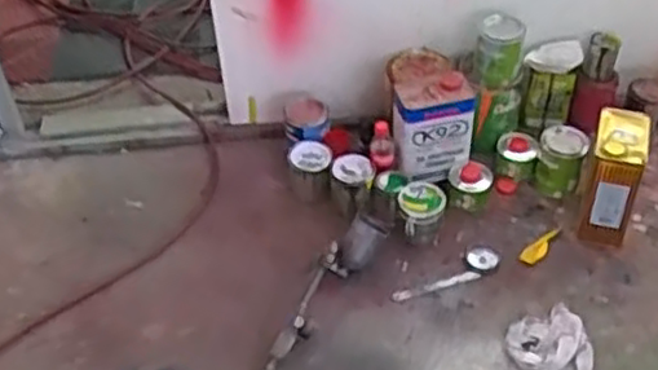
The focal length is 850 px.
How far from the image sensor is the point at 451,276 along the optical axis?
6.232ft

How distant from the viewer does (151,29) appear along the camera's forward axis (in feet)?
8.86

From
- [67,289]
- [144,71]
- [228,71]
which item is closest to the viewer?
[67,289]

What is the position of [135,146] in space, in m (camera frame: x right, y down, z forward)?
(-0.503, -0.098, 2.265)

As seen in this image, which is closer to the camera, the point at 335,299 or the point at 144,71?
the point at 335,299

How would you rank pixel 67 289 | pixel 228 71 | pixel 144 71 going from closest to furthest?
pixel 67 289
pixel 228 71
pixel 144 71

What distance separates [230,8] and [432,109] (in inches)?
21.39

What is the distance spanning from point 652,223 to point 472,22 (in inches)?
26.45

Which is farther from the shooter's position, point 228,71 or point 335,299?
point 228,71

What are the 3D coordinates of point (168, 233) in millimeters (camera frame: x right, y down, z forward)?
(-385, 118, 2080)

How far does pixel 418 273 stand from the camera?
1.93m

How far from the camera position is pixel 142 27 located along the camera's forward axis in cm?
269.7

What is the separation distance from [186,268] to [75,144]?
534mm

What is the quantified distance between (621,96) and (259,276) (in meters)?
1.08

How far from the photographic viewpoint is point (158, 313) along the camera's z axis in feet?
6.15

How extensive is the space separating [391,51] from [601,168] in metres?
0.62

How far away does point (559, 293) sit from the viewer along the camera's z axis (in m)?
1.85

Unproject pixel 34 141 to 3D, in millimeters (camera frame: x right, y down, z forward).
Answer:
(-768, -112, 2291)

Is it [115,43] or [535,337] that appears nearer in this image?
[535,337]

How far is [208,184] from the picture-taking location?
7.087 feet

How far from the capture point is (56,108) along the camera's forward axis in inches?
94.84

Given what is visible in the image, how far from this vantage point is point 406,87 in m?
2.03

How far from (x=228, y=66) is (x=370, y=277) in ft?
2.23
